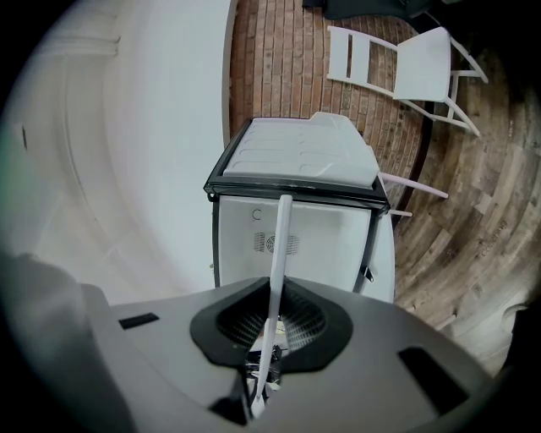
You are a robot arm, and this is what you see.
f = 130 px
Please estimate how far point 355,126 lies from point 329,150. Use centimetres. about 54.8cm
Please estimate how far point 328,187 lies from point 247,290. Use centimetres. about 25.3cm
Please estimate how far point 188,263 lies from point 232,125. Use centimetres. about 169.1cm
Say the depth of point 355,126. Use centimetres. about 61.0cm
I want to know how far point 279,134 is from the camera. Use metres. about 0.398m
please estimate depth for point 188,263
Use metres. about 1.475m
